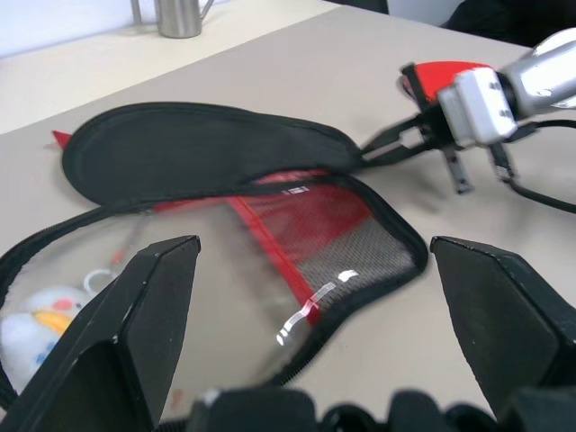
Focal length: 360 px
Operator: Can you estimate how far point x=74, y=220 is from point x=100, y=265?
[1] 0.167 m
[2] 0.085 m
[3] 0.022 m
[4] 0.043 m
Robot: 4
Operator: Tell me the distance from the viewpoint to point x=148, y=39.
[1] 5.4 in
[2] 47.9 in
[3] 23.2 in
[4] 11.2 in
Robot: 3
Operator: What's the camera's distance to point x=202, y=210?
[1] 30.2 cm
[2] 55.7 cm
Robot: 1
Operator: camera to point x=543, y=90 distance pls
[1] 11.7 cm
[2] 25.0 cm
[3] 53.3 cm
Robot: 2
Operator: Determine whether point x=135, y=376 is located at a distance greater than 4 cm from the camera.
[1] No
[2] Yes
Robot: 2
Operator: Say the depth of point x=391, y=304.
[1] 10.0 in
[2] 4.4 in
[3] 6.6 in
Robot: 1
